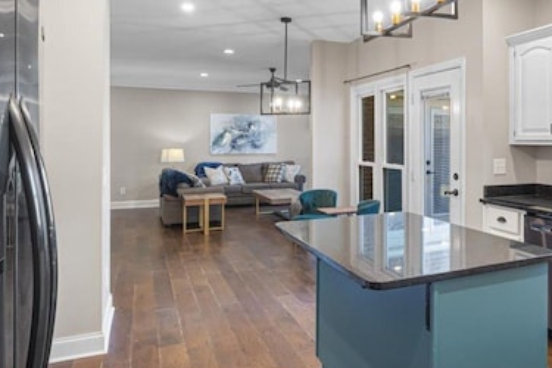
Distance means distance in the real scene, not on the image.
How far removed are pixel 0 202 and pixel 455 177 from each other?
3.71 metres

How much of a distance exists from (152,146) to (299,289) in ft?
22.5

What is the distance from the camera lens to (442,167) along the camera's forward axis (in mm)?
4247

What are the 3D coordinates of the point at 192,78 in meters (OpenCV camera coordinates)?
(-1.68, -2.20, 9.72)

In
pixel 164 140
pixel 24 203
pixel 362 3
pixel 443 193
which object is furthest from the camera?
pixel 164 140

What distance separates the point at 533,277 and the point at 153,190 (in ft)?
31.1

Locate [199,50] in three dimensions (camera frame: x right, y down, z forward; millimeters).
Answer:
(-1105, -2009, 6971)

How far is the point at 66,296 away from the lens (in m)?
3.27

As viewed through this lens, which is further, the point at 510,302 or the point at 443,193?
the point at 443,193

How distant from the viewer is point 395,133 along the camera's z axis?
5167 millimetres

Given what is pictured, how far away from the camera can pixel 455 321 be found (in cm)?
163

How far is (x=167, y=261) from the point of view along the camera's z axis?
5.73m

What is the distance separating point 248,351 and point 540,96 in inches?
113

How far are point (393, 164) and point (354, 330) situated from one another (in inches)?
128

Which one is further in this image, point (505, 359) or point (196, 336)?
point (196, 336)

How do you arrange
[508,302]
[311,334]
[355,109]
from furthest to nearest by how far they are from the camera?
[355,109] → [311,334] → [508,302]

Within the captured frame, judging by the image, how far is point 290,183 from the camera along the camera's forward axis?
32.6ft

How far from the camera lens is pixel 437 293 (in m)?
1.60

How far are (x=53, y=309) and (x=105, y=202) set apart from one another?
277 cm

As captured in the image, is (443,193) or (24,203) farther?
(443,193)

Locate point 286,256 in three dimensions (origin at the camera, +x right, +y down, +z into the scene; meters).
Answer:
(0.16, 0.90, 5.70)

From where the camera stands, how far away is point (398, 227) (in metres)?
2.37

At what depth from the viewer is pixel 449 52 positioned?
155 inches
